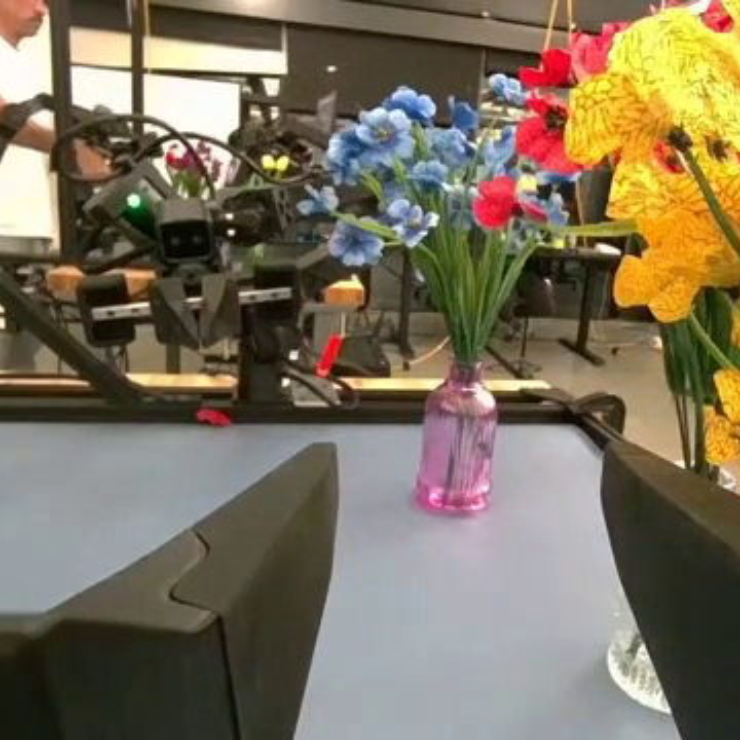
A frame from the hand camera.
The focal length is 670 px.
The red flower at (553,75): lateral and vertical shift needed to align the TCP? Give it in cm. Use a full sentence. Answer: In the plane perpendicular to the gripper's axis, the tool must move to align with the red flower at (553,75) by 3.9 centimeters to the right and 7.0 centimeters up.
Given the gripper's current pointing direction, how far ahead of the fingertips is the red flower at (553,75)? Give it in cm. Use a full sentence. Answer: Looking down the gripper's axis, the fingertips are behind the red flower at (553,75) by 18.8 centimeters.
